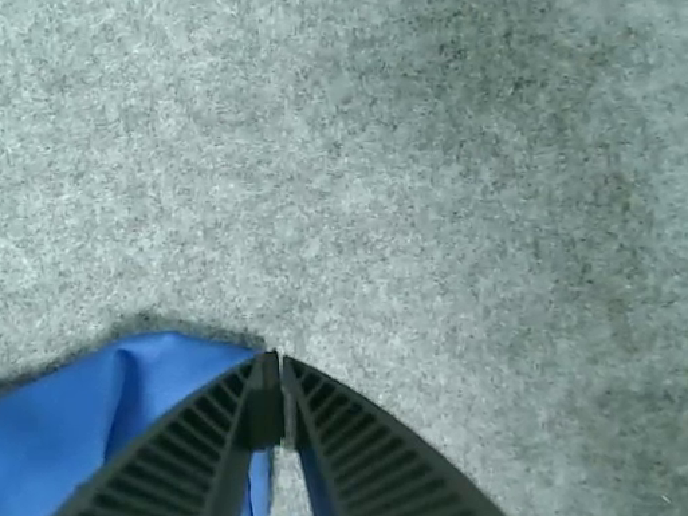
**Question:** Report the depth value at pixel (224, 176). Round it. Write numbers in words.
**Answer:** Twenty-three centimetres.

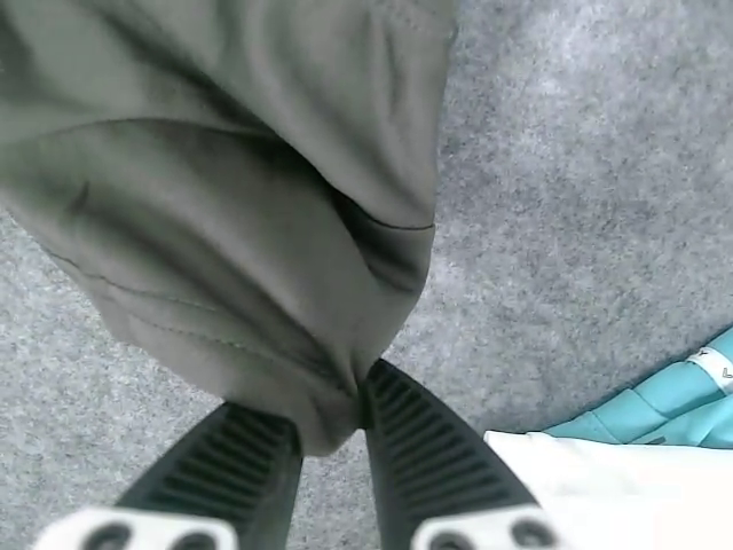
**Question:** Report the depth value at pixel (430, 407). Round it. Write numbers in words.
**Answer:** Eleven centimetres.

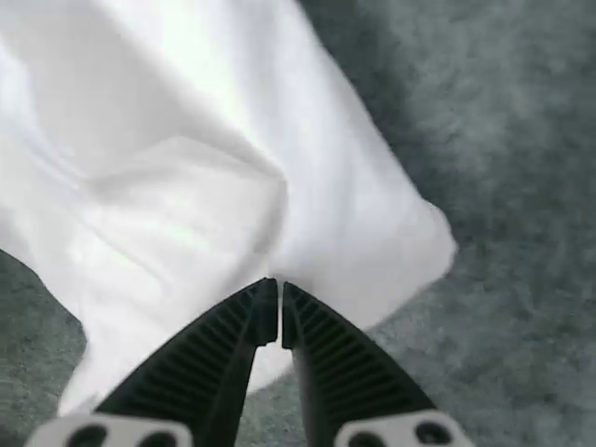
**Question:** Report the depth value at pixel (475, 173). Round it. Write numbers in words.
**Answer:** Fifteen centimetres.

